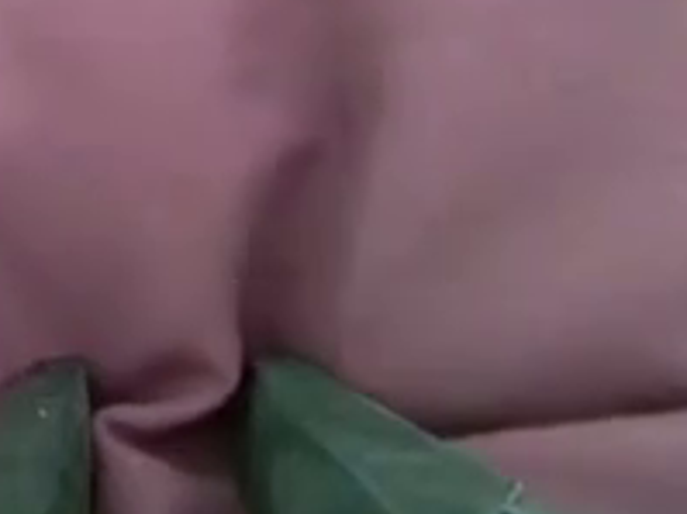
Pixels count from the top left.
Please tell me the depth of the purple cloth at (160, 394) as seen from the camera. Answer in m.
The purple cloth at (160, 394) appears at a camera distance of 0.114 metres.
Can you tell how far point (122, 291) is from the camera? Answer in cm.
The distance between the lens and point (122, 291) is 11.6 centimetres.
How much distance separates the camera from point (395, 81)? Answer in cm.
The z-distance from the camera to point (395, 81) is 12.3 centimetres.
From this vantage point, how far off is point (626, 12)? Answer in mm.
From the lens, point (626, 12) is about 128 millimetres away.
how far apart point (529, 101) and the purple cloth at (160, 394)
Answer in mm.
Point (529, 101) and the purple cloth at (160, 394) sit about 49 millimetres from each other.
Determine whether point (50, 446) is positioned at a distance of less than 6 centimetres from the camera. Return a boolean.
False
